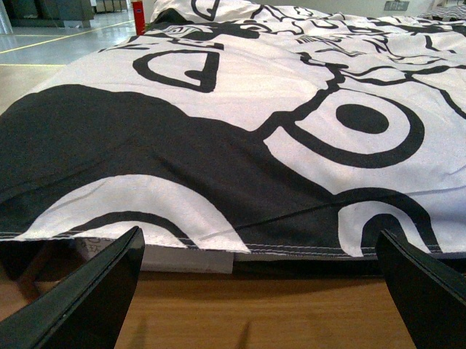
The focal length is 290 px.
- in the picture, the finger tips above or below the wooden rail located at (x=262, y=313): above
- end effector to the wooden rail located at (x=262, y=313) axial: 0.085 metres
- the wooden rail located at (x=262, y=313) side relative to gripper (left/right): right
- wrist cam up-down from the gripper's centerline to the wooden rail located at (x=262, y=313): 0.163 metres down
